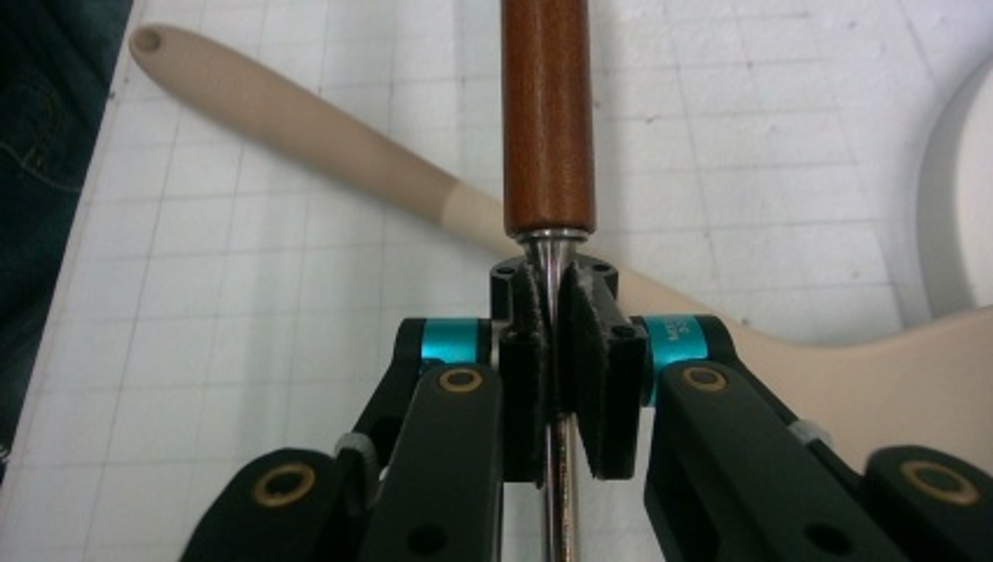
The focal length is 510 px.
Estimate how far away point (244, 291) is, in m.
0.147
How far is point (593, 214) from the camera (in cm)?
10.1
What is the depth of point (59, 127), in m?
0.260
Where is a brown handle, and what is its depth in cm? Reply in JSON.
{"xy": [546, 36], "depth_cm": 9.9}
